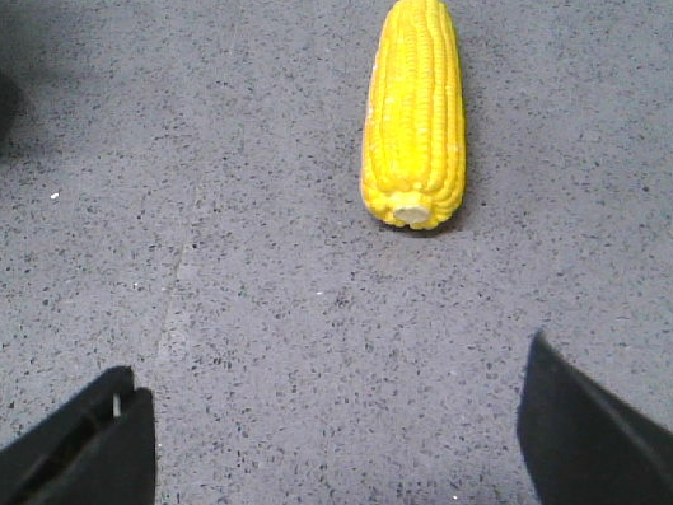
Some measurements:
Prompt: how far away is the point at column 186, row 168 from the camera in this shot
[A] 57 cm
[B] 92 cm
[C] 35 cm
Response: C

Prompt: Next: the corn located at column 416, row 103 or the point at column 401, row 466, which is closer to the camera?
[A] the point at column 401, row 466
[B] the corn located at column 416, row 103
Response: A

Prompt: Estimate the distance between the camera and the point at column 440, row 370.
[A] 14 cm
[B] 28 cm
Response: B

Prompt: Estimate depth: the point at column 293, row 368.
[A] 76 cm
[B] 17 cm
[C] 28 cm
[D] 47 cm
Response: C

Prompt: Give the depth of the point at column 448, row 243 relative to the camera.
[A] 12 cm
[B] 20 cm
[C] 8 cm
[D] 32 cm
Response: D

